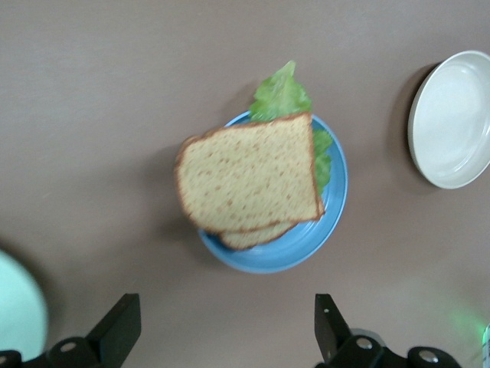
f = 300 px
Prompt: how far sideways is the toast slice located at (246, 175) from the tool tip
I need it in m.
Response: 0.009 m to the right

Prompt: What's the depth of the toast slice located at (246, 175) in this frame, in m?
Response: 0.315 m

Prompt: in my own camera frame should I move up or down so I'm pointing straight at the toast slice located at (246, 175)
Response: up

